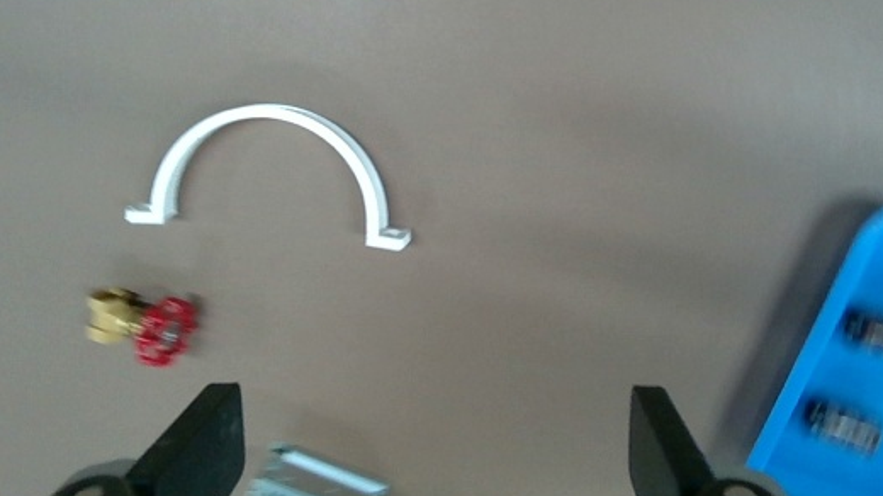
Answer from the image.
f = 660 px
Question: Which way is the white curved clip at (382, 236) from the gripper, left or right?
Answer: For the white curved clip at (382, 236), it's left.

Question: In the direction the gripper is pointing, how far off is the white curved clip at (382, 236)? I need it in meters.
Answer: Approximately 0.299 meters.

